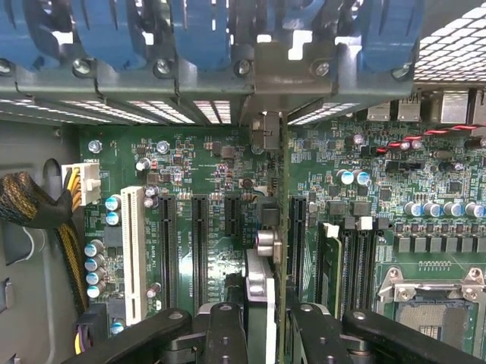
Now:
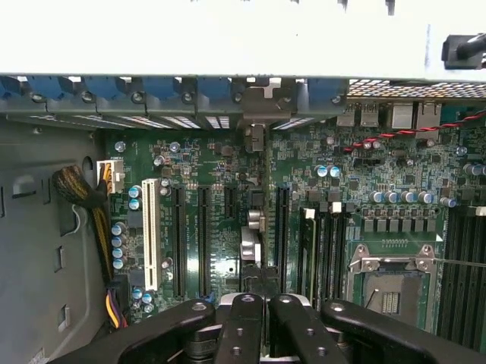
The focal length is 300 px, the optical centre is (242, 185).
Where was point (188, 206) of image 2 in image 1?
[180, 220]
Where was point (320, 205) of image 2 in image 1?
[346, 220]
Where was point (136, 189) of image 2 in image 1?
[114, 200]
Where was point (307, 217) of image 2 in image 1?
[328, 235]
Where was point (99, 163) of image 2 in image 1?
[65, 167]
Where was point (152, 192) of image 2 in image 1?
[133, 204]
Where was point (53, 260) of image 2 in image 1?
out of view
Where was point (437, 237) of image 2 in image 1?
out of view
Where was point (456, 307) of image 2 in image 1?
out of view
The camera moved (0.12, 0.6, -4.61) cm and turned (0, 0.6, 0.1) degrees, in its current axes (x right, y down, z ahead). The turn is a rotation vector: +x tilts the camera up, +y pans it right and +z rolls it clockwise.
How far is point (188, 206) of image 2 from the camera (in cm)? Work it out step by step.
In image 1: (180, 220)
Lens distortion: small
With the camera's turn undone = (180, 220) rotated by (0, -0.6, -0.1) degrees = (177, 220)
Parallax in y = 220 - 206 = 14 px
Pixels from centre = 220 - 185 = 35 px
Depth = (focal length · move down - pixels from centre · move ahead) / parallax = (300 · 0.6 - 35 · (-4.61)) / 14 = (180 - (-161.35)) / 14 = 341.35 / 14 = 24.4 cm
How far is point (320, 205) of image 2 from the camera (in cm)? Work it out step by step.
In image 1: (346, 220)
Lens distortion: small
With the camera's turn undone = (346, 220) rotated by (0, -0.6, -0.1) degrees = (343, 220)
Parallax in x = 343 - 320 = 23 px
Pixels from centre = 343 - 242 = 101 px
Depth = (focal length · move right - pixels from centre · move ahead) / parallax = (300 · 0.12 - 101 · (-4.61)) / 23 = (36 - (-465.61)) / 23 = 501.61 / 23 = 21.8 cm
